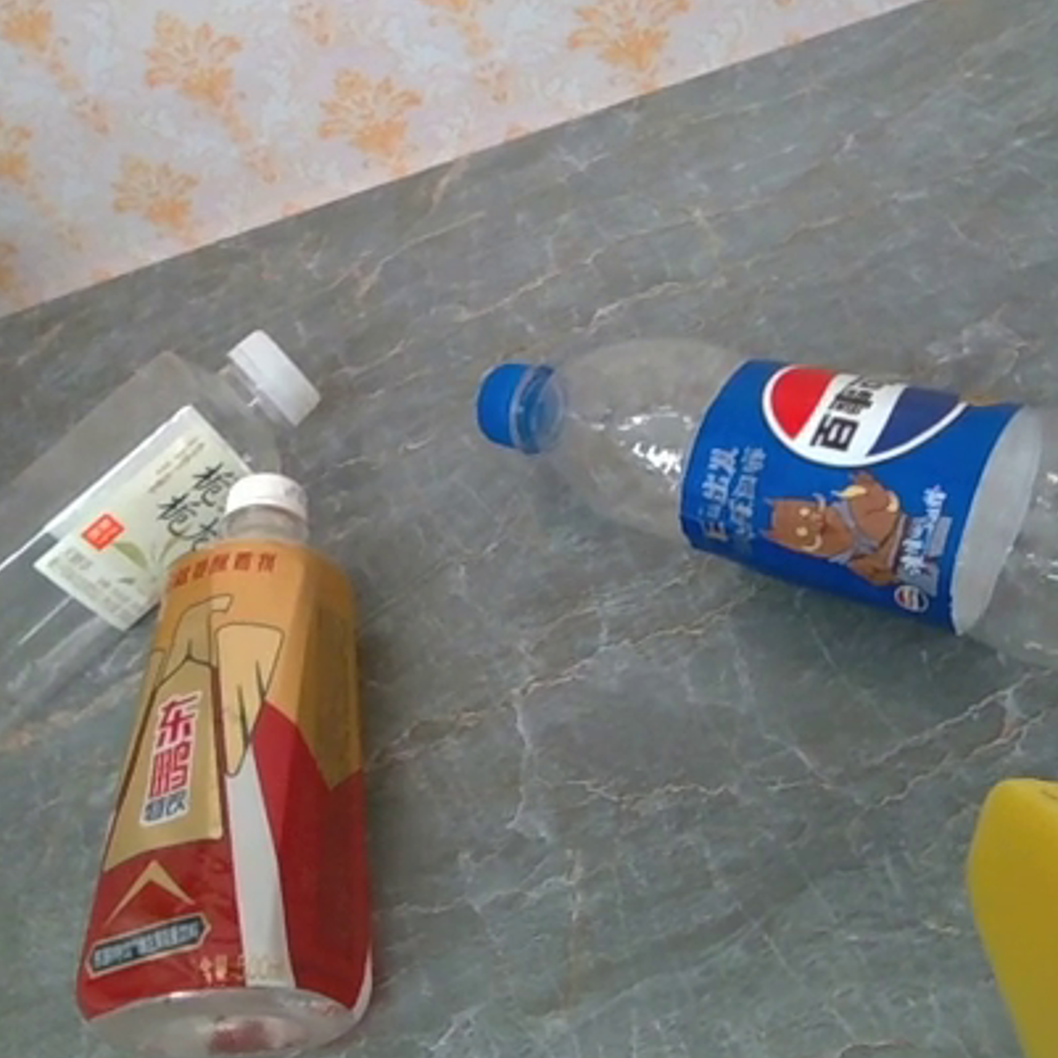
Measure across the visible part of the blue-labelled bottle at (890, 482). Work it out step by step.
Physical size ~ 5.8 cm
Endpoints: (870, 602), (907, 386)
Apparent size = sqrt((907 - 870)**2 + (602 - 386)**2) = 219 px
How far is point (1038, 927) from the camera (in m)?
0.085
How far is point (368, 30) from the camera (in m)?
0.511
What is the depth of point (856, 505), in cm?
26.1
